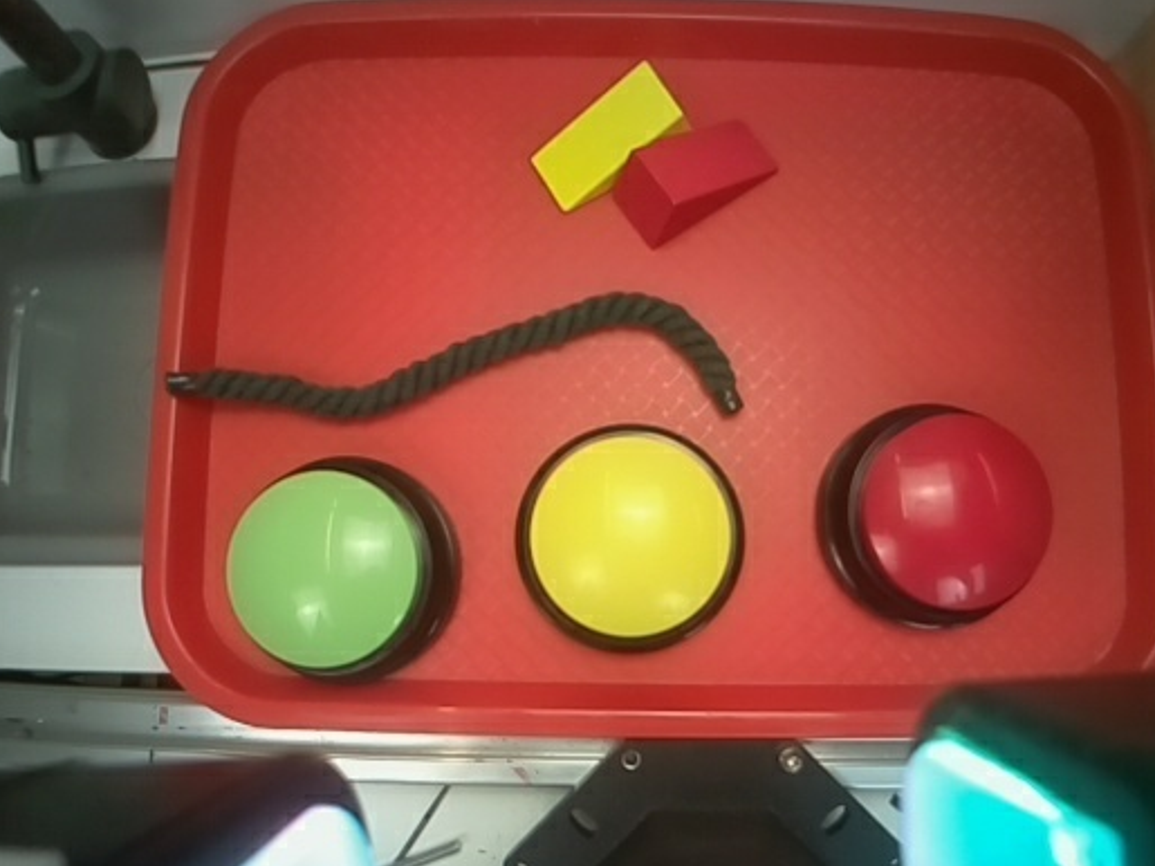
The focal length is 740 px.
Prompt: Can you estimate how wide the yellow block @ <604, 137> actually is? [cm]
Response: 2.8 cm

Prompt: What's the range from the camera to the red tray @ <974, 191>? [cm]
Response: 31.1 cm

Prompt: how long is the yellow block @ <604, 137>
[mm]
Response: 63 mm

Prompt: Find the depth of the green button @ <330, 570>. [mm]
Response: 259 mm

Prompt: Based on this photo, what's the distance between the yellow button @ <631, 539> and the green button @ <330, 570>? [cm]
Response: 10.7 cm

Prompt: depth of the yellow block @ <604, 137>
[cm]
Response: 29.5 cm

